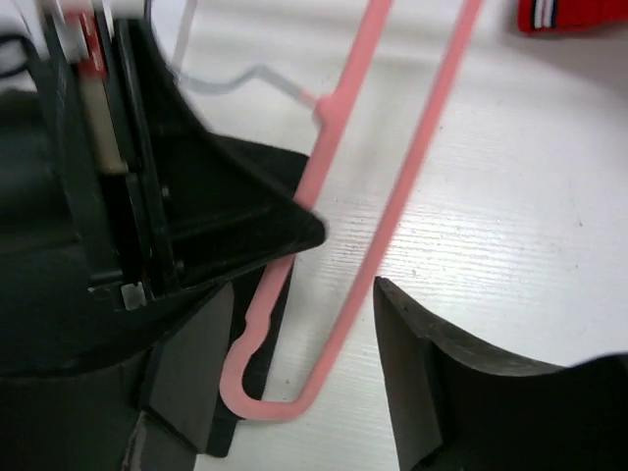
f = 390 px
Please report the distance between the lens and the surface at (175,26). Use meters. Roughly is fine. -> 0.32
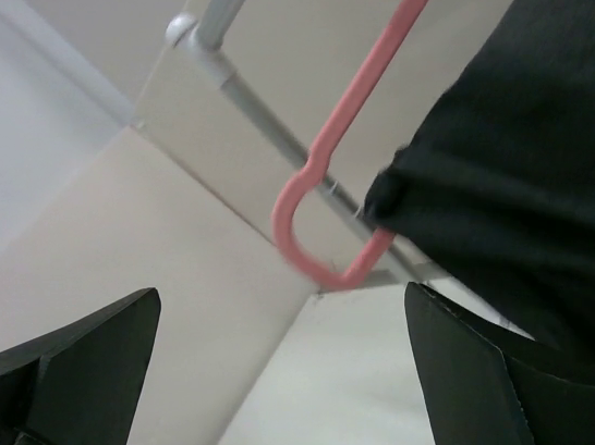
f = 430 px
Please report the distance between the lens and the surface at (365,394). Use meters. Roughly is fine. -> 0.61
